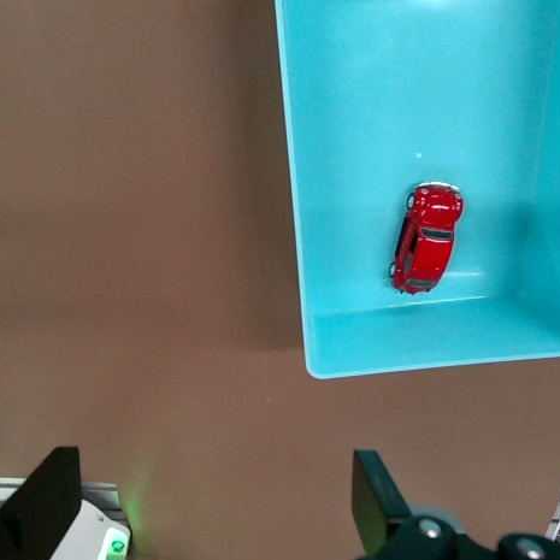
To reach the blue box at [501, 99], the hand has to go right.
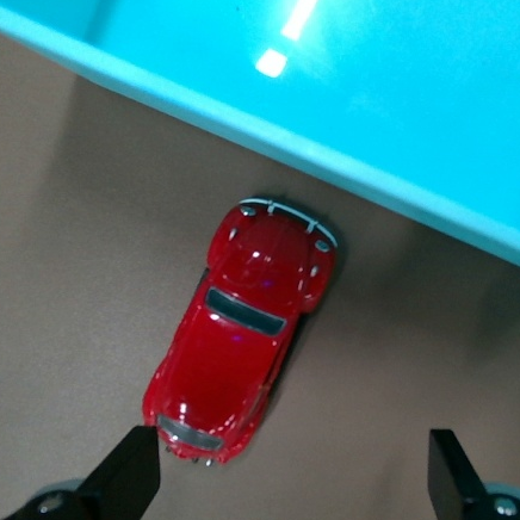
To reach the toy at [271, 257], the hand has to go left.
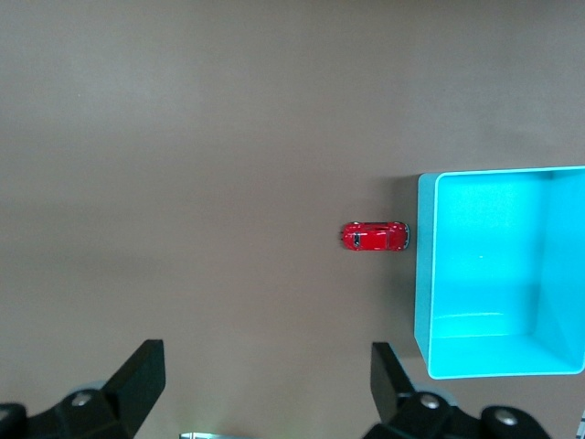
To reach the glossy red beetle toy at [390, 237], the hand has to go right.
